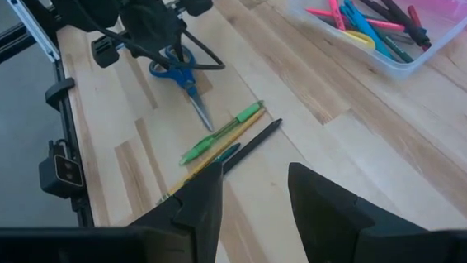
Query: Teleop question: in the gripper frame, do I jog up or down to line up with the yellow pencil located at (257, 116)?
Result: Down
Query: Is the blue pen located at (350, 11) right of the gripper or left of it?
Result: Right
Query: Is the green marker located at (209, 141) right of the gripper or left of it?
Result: Left
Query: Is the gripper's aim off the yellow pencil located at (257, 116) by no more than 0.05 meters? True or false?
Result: False
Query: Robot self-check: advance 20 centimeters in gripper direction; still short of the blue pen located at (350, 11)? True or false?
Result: True
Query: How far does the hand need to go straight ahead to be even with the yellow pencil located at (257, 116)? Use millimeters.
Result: 256 millimeters
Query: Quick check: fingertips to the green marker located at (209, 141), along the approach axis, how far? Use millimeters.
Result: 239 millimeters
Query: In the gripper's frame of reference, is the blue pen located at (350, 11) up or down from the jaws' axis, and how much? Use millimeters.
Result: 76 millimeters up
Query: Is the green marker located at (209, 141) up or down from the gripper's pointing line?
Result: Down
